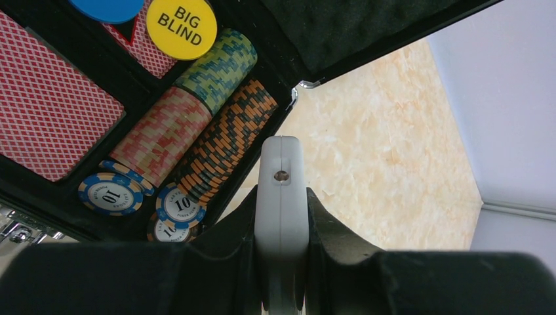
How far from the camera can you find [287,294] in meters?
0.097

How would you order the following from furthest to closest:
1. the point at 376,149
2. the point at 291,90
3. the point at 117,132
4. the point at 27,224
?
the point at 376,149, the point at 291,90, the point at 117,132, the point at 27,224

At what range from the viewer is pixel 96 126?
18.7 cm

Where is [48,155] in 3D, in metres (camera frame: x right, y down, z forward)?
(-0.144, -0.001, 0.172)

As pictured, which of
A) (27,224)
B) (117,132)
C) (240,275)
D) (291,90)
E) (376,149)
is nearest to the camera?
(240,275)

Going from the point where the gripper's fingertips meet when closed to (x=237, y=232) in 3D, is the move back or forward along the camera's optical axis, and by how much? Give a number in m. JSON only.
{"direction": "back", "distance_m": 0.062}

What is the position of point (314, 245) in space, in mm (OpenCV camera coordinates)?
(10, 27, 86)

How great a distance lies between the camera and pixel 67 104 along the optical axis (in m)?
0.177

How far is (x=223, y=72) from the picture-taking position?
220 mm

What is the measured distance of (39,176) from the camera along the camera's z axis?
6.71 inches

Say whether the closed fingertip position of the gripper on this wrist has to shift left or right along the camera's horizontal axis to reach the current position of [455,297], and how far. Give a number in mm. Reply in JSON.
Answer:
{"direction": "right", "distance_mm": 19}

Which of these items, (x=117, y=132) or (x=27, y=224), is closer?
(x=27, y=224)

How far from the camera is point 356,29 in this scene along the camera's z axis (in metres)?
0.246

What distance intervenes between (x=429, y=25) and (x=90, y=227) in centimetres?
29.0

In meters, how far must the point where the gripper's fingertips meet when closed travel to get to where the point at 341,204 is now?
0.273

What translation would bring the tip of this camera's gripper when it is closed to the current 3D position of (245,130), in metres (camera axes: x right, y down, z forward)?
(-0.032, -0.042, 0.092)

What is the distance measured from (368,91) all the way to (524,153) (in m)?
0.549

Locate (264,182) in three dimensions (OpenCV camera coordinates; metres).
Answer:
(-0.006, 0.009, 0.101)

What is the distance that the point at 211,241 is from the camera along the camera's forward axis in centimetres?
7.9

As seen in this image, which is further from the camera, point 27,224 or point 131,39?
point 131,39

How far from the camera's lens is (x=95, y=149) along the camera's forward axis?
0.627ft

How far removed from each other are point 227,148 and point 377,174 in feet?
1.005

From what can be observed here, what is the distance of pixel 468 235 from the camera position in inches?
31.63

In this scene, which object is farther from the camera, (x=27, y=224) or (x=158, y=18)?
(x=158, y=18)

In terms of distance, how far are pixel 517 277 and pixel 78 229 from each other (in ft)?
0.690

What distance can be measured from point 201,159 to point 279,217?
0.477 ft

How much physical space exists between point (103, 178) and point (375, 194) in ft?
1.284
